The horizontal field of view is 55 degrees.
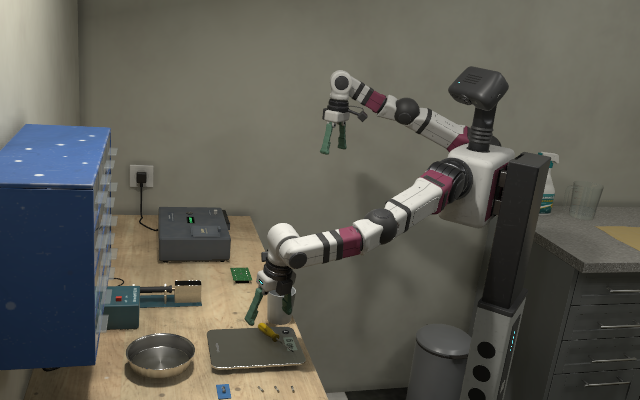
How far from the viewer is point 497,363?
1.81m

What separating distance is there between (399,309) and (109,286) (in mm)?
1484

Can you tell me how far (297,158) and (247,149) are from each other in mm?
199

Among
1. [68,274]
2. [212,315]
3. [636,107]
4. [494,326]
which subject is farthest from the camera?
[636,107]

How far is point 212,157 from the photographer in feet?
7.53

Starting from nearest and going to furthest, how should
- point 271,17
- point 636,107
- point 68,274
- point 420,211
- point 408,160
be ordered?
point 68,274, point 420,211, point 271,17, point 408,160, point 636,107

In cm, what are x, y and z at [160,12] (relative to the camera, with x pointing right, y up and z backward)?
(-54.5, 64.1, -209.2)

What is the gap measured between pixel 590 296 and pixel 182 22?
174.7 cm

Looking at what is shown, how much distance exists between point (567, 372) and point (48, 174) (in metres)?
2.05

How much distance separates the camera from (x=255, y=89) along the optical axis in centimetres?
225.6

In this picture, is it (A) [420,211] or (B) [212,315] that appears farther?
(B) [212,315]

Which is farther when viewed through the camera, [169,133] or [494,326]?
[169,133]

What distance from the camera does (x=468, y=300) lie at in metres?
2.81

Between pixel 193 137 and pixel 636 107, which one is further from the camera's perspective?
pixel 636 107

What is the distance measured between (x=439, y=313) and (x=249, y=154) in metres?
1.16

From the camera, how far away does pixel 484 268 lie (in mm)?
2732

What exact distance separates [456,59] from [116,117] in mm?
1311

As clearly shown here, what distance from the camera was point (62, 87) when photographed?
171.3 cm

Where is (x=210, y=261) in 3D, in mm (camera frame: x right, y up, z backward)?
(-349, -196, -1951)

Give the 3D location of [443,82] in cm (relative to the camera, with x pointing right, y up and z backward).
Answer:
(49.1, 46.7, -243.4)

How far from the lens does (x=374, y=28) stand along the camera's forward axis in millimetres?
2295

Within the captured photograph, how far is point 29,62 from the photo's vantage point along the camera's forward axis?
1.25m

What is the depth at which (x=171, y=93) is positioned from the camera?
86.06 inches
